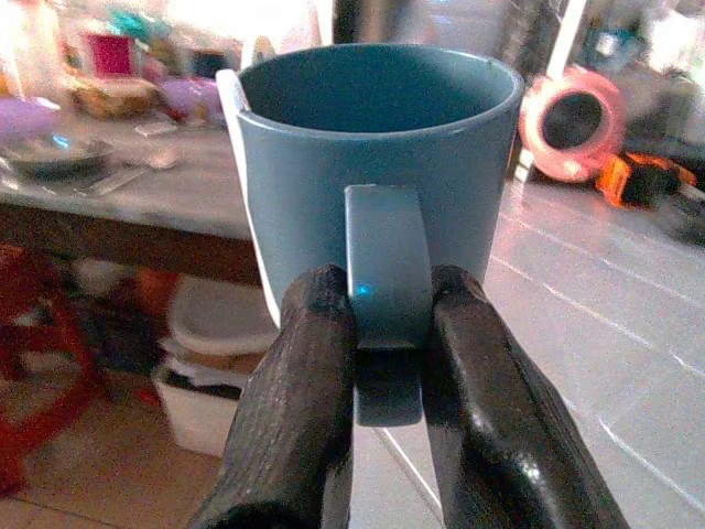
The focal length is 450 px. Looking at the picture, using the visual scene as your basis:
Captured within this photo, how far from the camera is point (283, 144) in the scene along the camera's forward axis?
96mm

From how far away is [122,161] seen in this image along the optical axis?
23.49 inches

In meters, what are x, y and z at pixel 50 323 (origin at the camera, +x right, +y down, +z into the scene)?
(-0.678, 0.148, 1.010)

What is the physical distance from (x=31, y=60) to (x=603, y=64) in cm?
92.1

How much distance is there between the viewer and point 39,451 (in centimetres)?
96.0

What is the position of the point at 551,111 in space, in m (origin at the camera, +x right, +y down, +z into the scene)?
(0.275, -0.200, 0.606)

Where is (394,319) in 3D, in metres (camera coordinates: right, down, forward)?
(0.008, 0.010, 0.077)

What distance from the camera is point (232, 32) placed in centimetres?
103.5

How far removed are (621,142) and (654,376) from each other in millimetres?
486

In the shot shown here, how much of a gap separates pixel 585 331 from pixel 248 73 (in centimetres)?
27.8

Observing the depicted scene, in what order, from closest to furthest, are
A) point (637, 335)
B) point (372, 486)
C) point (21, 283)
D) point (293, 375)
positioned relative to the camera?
1. point (293, 375)
2. point (372, 486)
3. point (637, 335)
4. point (21, 283)

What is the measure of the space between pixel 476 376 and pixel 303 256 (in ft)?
0.20

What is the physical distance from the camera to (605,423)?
0.728 feet

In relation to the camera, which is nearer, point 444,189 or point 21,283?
point 444,189

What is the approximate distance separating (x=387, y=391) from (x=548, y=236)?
439 mm

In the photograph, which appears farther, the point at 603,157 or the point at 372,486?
the point at 603,157

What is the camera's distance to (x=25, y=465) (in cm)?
93.2

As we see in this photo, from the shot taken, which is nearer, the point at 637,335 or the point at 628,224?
the point at 637,335

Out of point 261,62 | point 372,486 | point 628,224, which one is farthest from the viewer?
point 628,224

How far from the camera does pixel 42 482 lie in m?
0.91

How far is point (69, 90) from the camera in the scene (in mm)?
806

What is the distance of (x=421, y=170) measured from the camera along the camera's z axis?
0.10 m

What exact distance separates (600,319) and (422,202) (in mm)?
282
